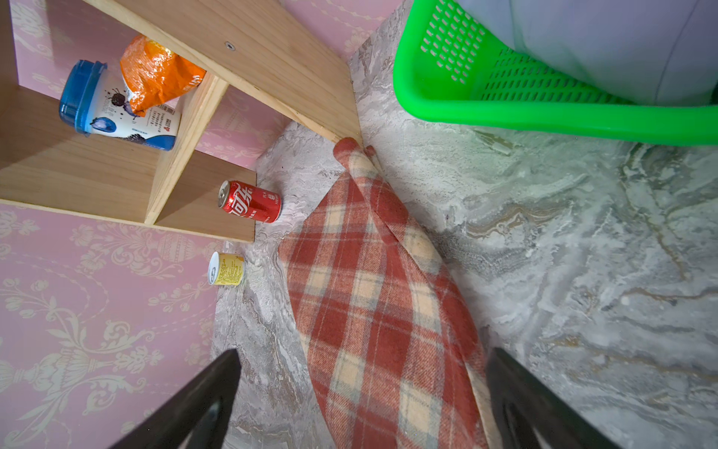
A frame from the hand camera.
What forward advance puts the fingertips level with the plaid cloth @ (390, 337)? 13.5 centimetres.
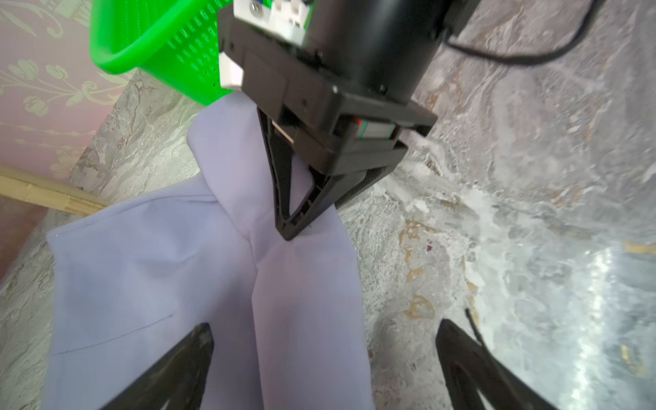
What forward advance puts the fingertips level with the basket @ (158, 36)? 14.9 centimetres.
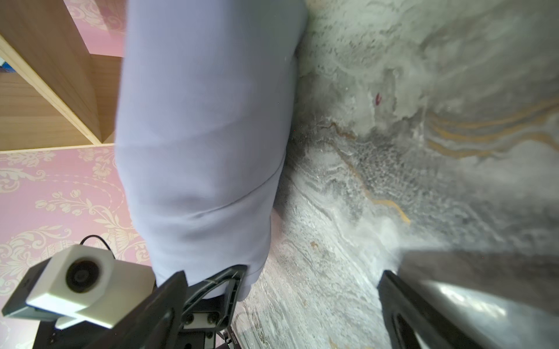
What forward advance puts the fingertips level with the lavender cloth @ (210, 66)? 2.3 centimetres.
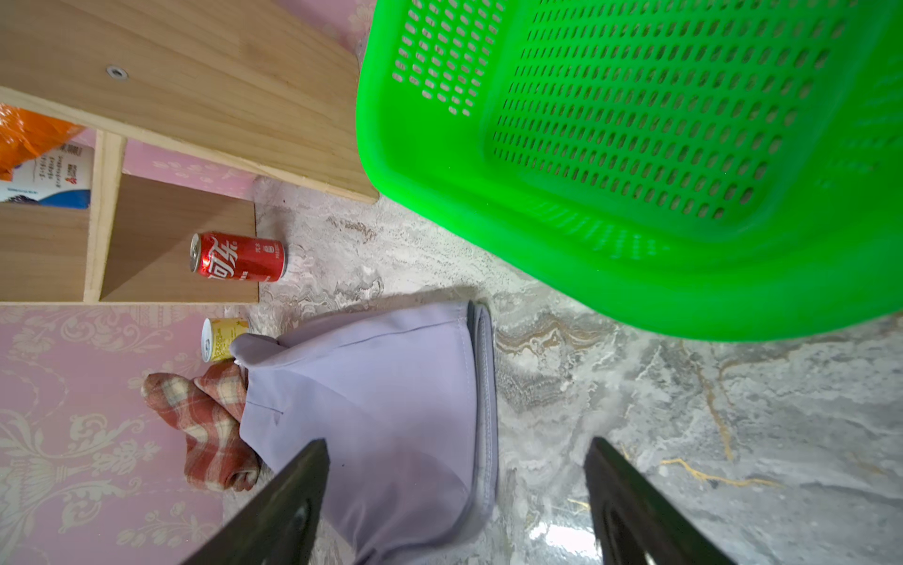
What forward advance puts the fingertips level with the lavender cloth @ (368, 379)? 19.9 centimetres.
